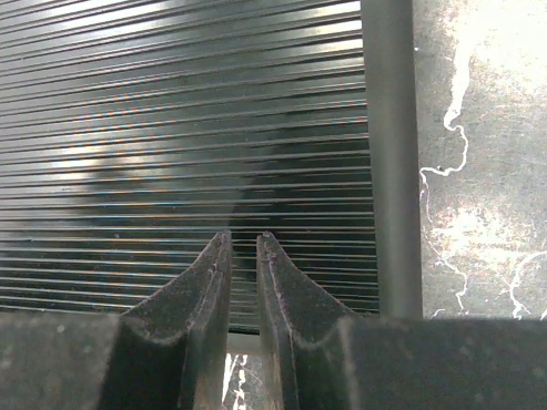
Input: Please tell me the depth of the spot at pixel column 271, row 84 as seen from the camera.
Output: 13.3 centimeters.
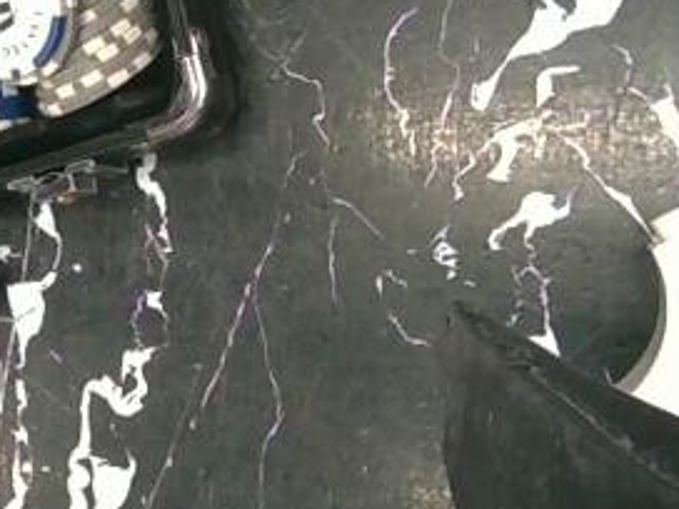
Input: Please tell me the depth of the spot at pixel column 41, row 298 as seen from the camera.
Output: 30.5 centimeters.
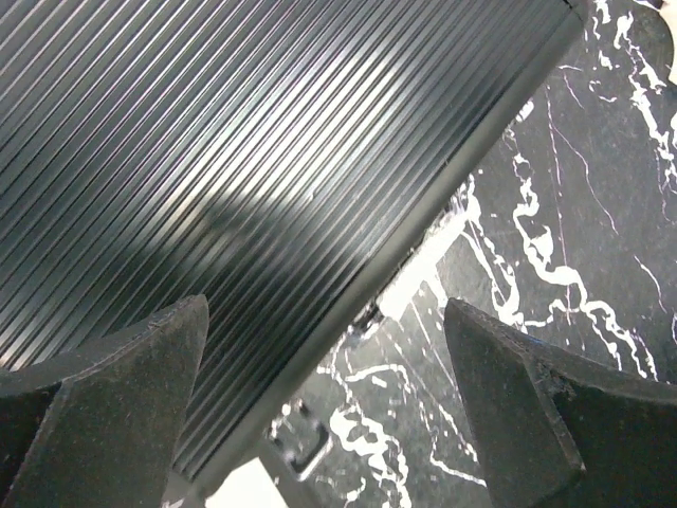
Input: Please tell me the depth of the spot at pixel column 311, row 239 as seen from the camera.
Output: 17.6 centimeters.
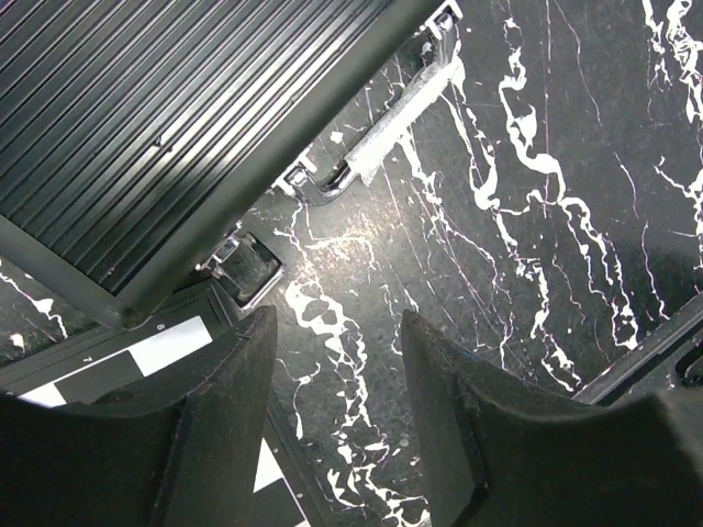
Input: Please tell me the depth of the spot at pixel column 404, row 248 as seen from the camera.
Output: 25.8 centimeters.
